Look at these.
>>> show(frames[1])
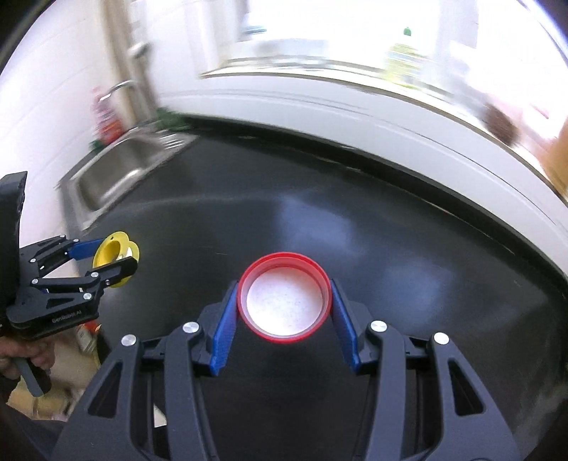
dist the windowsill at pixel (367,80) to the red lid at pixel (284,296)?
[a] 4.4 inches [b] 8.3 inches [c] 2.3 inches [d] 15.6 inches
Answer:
[d] 15.6 inches
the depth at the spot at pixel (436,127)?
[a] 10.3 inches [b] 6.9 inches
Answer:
[a] 10.3 inches
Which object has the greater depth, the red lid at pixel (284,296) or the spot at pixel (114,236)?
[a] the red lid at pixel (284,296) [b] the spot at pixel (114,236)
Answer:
[b] the spot at pixel (114,236)
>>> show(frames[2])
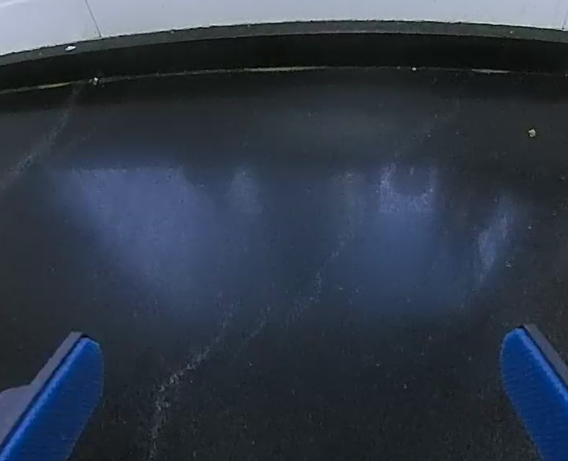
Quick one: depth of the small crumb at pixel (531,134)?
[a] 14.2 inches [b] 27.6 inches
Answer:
[a] 14.2 inches
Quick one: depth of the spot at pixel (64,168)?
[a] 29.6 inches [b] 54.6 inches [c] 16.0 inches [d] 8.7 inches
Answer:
[c] 16.0 inches
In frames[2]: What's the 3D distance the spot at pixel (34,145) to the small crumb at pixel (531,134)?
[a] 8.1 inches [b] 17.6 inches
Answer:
[b] 17.6 inches
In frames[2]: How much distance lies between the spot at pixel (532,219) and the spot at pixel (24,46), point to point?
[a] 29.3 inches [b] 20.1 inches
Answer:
[b] 20.1 inches
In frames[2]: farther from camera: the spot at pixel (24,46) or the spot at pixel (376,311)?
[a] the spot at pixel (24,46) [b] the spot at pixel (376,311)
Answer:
[a] the spot at pixel (24,46)
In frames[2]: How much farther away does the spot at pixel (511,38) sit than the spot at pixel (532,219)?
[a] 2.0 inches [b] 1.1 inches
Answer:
[a] 2.0 inches
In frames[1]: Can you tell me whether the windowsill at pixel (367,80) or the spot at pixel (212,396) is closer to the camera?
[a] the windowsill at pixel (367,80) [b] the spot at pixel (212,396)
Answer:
[b] the spot at pixel (212,396)
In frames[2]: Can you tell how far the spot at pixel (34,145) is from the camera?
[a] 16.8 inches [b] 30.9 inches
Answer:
[a] 16.8 inches
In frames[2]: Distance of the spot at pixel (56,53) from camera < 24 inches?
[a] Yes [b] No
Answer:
[a] Yes
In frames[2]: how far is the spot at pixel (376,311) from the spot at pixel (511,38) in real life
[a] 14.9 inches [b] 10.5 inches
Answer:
[b] 10.5 inches
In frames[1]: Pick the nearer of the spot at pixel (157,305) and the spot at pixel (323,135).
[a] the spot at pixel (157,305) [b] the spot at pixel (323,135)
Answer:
[a] the spot at pixel (157,305)
